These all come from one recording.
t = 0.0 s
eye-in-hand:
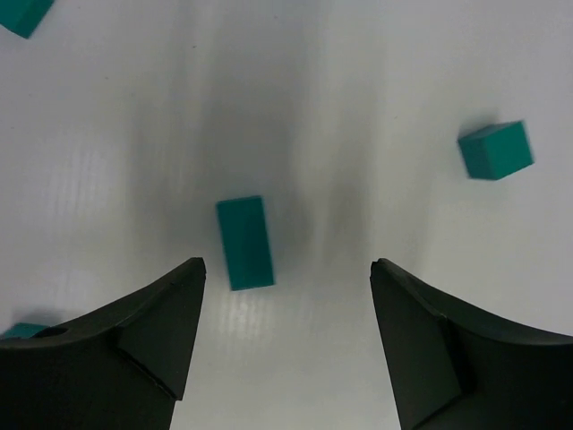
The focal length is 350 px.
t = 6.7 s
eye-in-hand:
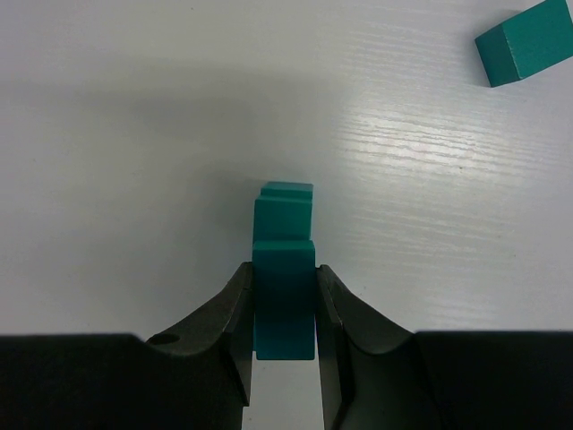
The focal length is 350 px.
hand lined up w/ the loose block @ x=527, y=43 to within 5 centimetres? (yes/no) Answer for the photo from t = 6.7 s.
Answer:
no
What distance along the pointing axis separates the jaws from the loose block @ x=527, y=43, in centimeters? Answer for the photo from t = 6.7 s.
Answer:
6.5
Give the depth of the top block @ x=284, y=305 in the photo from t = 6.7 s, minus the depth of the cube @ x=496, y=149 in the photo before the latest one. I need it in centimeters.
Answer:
-4.5
